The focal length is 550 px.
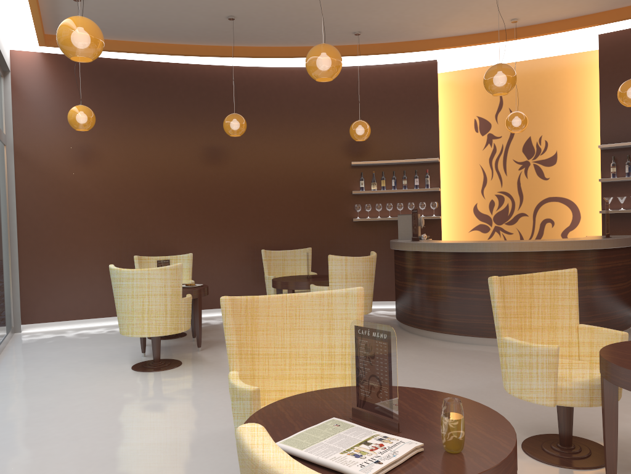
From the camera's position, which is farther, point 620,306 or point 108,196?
point 108,196

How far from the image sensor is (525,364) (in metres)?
2.93

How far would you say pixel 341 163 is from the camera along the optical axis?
28.2ft

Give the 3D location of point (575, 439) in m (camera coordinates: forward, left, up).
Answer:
(3.26, -1.55, -1.21)

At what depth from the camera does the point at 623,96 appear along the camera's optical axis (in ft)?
18.9

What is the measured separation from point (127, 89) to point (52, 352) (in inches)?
152

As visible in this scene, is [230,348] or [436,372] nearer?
[230,348]

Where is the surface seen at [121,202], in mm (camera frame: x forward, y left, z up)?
(7876, 2802, 502)

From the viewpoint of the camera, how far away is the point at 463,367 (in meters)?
4.97

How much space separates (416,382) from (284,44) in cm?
549

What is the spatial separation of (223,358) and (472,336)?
2.64 metres

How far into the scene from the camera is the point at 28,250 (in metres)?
7.43

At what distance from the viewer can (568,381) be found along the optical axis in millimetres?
2921

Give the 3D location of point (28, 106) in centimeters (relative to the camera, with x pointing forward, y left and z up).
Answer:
(742, 389, 177)

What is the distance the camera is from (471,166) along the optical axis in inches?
352

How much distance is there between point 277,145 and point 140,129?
6.71 ft

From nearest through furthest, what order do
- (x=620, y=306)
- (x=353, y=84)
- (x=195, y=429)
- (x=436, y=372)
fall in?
(x=195, y=429) → (x=436, y=372) → (x=620, y=306) → (x=353, y=84)

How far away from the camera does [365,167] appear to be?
8.59 m

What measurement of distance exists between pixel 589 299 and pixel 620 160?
2.67 m

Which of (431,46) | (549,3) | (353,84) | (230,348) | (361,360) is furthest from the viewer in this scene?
(353,84)

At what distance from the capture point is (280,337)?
9.15 feet

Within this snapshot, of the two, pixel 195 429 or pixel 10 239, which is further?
pixel 10 239

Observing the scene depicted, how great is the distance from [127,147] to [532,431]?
21.5 ft
